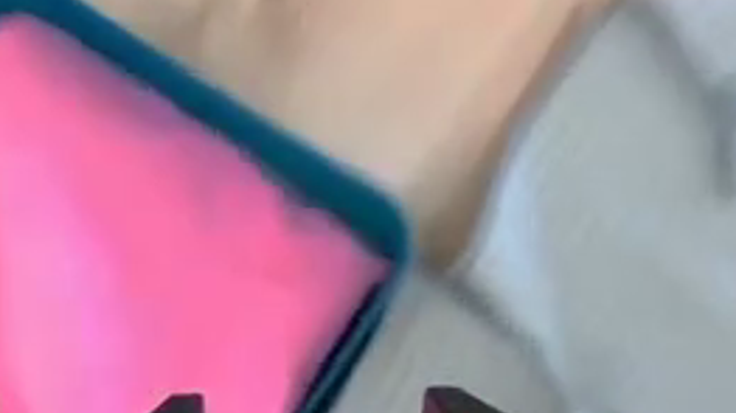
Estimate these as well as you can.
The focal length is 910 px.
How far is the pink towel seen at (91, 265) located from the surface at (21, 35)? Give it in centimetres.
8.7 centimetres
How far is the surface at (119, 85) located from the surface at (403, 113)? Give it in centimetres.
10.6 centimetres
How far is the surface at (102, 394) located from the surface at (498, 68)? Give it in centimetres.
18.5 centimetres
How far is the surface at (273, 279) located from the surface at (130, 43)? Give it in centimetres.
9.2 centimetres
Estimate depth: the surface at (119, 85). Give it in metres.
0.317 metres
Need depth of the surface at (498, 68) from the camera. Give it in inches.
13.8 inches
